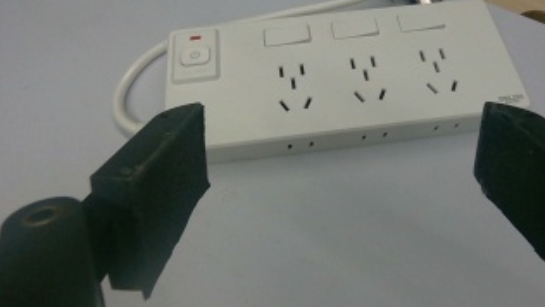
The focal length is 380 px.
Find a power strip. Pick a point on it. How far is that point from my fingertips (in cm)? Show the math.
Where the fingertips would meet: at (336, 123), depth ≈ 11.2 cm
Power strip: at (333, 80), depth ≈ 22.5 cm
Forward = object depth − fingertip depth = 22.5 − 11.2 = 11.3 cm
Right of the fingertips ≈ 0.8 cm
Down from the fingertips ≈ -1.9 cm
Total distance = √(forward² + right² + down²) = √(11.3² + 0.8² + (-1.9)²) = 11.5 cm
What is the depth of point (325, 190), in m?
0.217
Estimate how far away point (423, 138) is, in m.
0.231
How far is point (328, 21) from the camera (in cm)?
24.6
